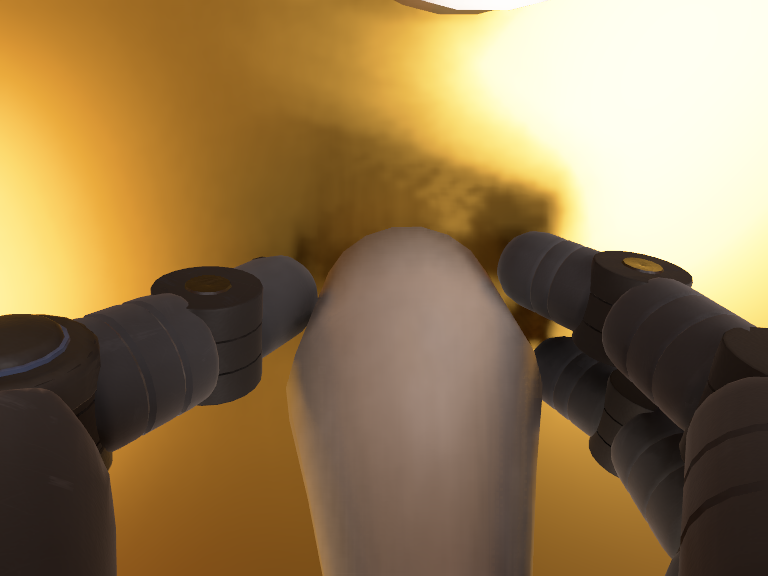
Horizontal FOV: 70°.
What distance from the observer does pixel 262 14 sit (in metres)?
0.140

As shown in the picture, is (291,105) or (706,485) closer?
(706,485)

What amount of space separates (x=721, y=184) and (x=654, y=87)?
0.035 meters

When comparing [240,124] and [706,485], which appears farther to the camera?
[240,124]

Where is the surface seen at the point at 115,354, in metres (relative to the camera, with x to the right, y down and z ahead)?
(-0.048, 0.012, 0.098)

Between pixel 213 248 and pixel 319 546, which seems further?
pixel 213 248

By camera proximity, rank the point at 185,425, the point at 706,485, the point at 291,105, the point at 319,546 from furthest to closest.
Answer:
the point at 185,425 > the point at 291,105 > the point at 319,546 > the point at 706,485

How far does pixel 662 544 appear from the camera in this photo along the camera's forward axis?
0.111 m

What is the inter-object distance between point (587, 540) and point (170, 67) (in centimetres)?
21.9

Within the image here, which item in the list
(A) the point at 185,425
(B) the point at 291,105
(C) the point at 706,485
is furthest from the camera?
(A) the point at 185,425

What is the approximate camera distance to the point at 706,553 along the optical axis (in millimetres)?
57

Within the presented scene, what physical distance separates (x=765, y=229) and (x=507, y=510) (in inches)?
5.19

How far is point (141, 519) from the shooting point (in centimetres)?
21.3

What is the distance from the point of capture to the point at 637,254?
132 millimetres

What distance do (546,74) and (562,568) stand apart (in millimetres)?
187

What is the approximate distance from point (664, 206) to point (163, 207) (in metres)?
0.146

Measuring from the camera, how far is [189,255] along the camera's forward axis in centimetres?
16.7

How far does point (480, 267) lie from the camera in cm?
15.1

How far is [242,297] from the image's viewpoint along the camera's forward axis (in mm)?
120

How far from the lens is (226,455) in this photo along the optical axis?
7.84 inches

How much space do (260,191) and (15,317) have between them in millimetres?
79

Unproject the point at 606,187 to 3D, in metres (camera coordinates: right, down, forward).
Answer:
(0.064, -0.029, 0.157)

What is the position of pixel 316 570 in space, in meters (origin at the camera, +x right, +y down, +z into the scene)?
(-0.027, 0.115, 0.223)
